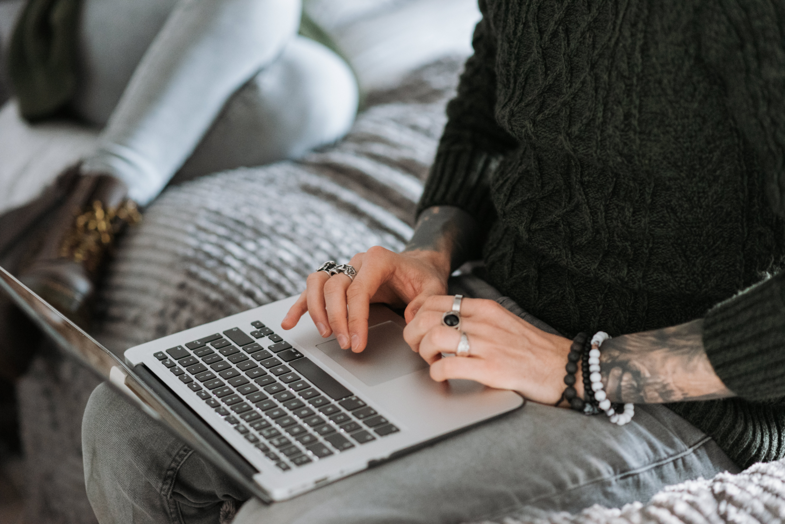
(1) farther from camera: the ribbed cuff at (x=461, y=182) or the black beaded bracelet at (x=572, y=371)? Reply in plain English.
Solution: When the ribbed cuff at (x=461, y=182) and the black beaded bracelet at (x=572, y=371) are compared by camera distance, the farther is the ribbed cuff.
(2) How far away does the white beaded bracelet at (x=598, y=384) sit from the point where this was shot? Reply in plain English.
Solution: As far as I can tell, the white beaded bracelet at (x=598, y=384) is 31.6 inches from the camera.
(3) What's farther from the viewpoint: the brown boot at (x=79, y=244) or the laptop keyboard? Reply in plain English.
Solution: Checking the brown boot at (x=79, y=244) against the laptop keyboard, the farther from the camera turns out to be the brown boot.
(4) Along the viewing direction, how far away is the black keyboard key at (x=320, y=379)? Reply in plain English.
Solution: From the viewpoint of this photo, the black keyboard key at (x=320, y=379) is 32.6 inches away.
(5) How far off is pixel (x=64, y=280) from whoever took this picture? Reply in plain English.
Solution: Pixel (x=64, y=280) appears at a camera distance of 51.7 inches.
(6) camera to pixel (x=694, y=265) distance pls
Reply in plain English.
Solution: The photo places pixel (x=694, y=265) at a depth of 32.8 inches.
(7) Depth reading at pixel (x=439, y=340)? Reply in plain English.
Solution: The z-distance from the camera to pixel (x=439, y=340) is 31.6 inches.
